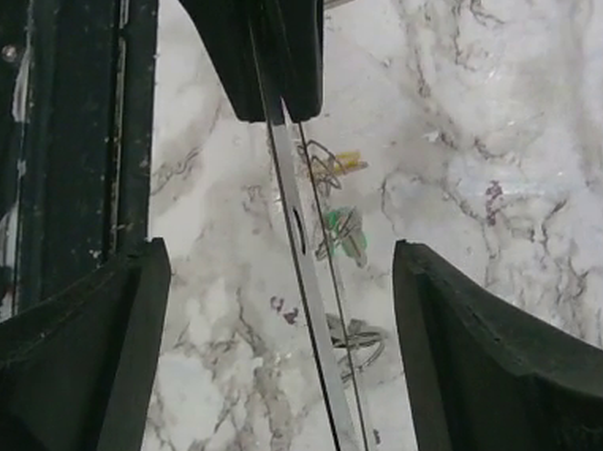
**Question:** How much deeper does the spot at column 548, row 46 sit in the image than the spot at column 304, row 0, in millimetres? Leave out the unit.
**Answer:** 232

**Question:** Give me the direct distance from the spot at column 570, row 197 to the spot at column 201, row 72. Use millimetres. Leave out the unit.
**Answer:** 232

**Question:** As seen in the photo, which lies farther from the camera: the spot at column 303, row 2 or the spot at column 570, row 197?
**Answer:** spot at column 570, row 197

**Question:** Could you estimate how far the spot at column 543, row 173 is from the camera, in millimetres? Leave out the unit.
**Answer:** 341

